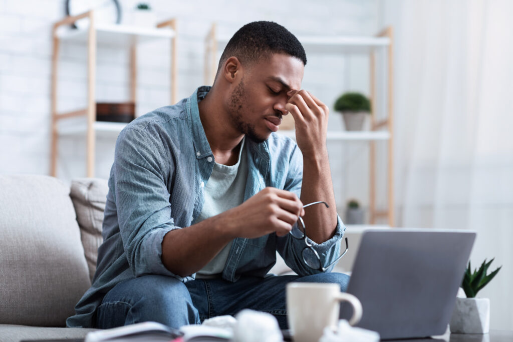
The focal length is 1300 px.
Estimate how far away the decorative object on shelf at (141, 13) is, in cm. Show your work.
Edges: (129, 17), (156, 17)
True span ≈ 9.0 cm
Apparent span = 156 − 129 = 27 px
Depth = focal length × true span / apparent span = 1300 × 9.0 / 27 = 433.3 cm
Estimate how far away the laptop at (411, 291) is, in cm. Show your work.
Edges: (348, 284), (460, 284)
True span ≈ 22.4 cm
Apparent span = 460 − 348 = 112 px
Depth = focal length × true span / apparent span = 1300 × 22.4 / 112 = 260.0 cm
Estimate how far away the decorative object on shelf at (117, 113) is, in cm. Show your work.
Edges: (95, 112), (135, 112)
True span ≈ 12.6 cm
Apparent span = 135 − 95 = 40 px
Depth = focal length × true span / apparent span = 1300 × 12.6 / 40 = 409.5 cm
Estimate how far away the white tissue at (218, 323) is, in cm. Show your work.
Edges: (204, 320), (234, 325)
True span ≈ 6.0 cm
Apparent span = √((234 − 204)² + (325 − 320)²) = 30 px
Depth = focal length × true span / apparent span = 1300 × 6.0 / 30 = 260.0 cm
